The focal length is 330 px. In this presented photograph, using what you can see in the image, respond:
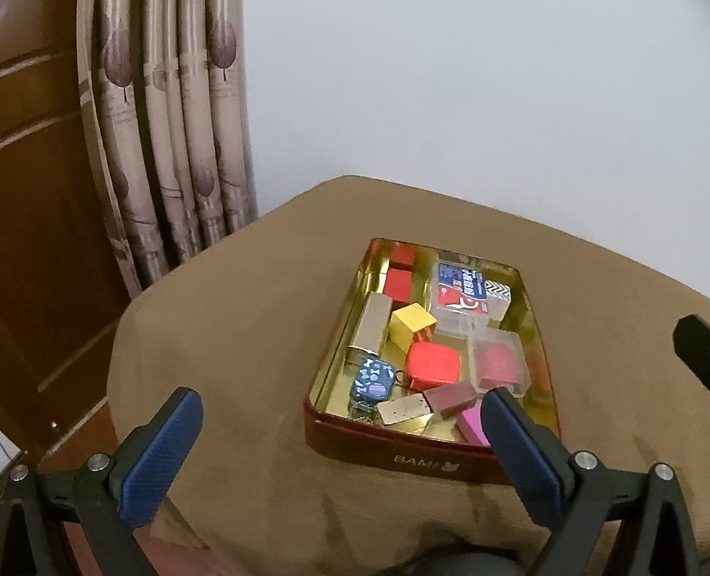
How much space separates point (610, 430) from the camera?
0.206 metres

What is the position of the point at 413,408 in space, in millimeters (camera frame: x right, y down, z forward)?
(38, 78, 201)

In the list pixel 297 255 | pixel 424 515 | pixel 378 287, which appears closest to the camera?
pixel 424 515

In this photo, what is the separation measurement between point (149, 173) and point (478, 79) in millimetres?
683

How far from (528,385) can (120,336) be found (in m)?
0.401

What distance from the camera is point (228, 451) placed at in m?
0.207

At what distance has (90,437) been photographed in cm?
62.1

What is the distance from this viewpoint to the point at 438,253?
0.334 m

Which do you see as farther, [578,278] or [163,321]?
[578,278]

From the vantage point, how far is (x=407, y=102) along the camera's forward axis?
566 mm

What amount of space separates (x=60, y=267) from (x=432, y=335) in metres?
0.789

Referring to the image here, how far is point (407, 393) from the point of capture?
0.238 m

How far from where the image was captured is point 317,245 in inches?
16.80

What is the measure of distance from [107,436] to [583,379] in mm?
1019

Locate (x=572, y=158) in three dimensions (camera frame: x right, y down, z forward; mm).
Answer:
(402, -239, 480)

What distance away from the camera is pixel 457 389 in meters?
0.217

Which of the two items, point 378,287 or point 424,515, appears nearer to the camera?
point 424,515
